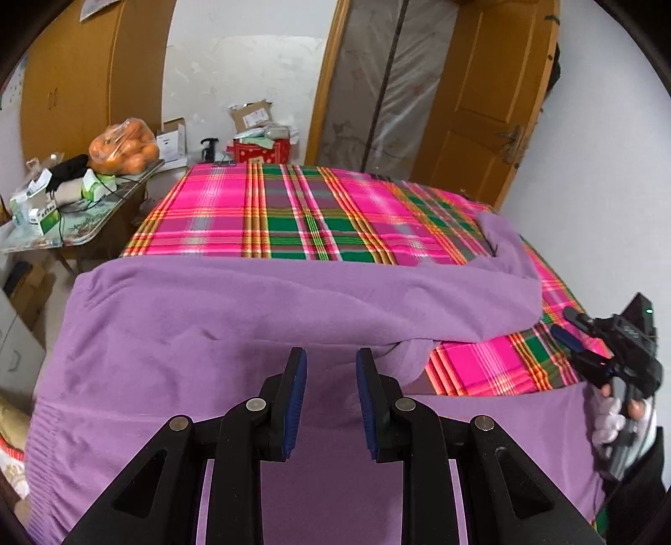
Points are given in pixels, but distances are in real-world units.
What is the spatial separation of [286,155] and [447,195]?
98.2 cm

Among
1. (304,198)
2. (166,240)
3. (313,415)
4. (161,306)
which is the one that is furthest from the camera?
(304,198)

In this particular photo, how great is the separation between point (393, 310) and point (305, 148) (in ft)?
4.832

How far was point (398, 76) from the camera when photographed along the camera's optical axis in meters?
1.275

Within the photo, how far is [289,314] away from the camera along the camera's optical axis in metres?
0.178

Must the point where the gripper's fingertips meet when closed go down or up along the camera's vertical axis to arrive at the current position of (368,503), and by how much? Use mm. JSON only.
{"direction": "down", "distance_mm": 87}

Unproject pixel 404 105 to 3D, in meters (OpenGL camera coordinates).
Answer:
(0.496, 1.285, -1.437)

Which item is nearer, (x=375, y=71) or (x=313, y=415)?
(x=313, y=415)

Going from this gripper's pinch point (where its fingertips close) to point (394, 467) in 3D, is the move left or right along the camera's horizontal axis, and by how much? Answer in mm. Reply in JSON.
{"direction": "right", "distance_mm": 37}

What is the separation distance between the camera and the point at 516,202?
1.035m

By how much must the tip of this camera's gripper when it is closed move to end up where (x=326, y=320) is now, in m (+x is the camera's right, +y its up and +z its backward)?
(-0.004, 0.013, -0.044)

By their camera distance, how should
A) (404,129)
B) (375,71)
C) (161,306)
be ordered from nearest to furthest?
1. (161,306)
2. (375,71)
3. (404,129)

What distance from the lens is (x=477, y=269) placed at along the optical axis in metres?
0.257

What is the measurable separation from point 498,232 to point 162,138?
5.238ft

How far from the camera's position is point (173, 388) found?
0.422 feet

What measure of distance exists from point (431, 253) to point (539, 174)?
3.667 ft

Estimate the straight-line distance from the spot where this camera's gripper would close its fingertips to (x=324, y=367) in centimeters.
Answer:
2.7

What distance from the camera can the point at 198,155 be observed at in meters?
1.255

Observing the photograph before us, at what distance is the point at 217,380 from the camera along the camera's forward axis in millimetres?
137

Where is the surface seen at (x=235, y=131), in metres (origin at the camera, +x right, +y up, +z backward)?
(-0.572, 0.914, -1.228)

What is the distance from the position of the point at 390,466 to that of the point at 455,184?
1.432m

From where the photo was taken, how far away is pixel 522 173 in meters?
0.963

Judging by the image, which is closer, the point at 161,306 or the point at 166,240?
the point at 161,306

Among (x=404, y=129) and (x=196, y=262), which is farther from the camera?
(x=404, y=129)

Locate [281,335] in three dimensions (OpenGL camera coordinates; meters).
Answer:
(-0.035, -0.031, -0.168)

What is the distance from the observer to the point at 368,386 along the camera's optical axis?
3.65 inches

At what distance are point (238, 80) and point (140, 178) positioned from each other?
2.839 ft
